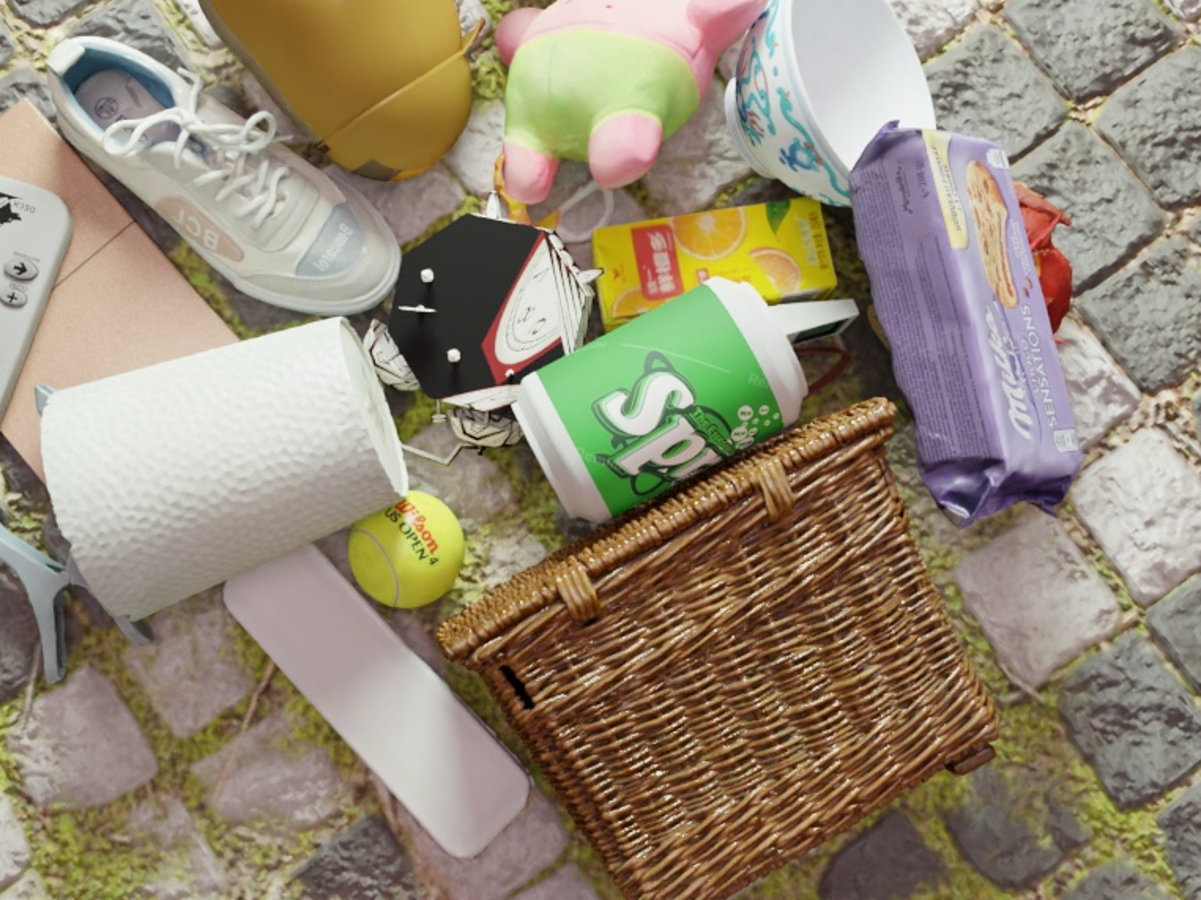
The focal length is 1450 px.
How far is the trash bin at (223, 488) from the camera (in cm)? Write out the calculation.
Endpoints: (57, 522), (392, 416)
Physical size ≈ 19.0 cm
Size in pixels = √((392 − 57)² + (522 − 416)²) = 351 px
Depth = focal length × physical size ÷ size in pixels = 1450 × 19.0 ÷ 351 = 78.5 cm
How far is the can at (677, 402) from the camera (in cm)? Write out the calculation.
Endpoints: (539, 461), (786, 335)
Physical size ≈ 14.6 cm
Size in pixels = √((786 − 539)² + (461 − 335)²) = 277 px
Depth = focal length × physical size ÷ size in pixels = 1450 × 14.6 ÷ 277 = 76.4 cm
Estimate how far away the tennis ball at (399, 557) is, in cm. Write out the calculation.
Endpoints: (347, 549), (466, 549)
Physical size ≈ 6.7 cm
Size in pixels = 466 − 347 = 119 px
Depth = focal length × physical size ÷ size in pixels = 1450 × 6.7 ÷ 119 = 81.6 cm
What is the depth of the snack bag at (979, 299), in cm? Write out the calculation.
Endpoints: (889, 122), (1000, 510)
Physical size ≈ 20.5 cm
Size in pixels = √((1000 − 889)² + (510 − 122)²) = 404 px
Depth = focal length × physical size ÷ size in pixels = 1450 × 20.5 ÷ 404 = 73.6 cm
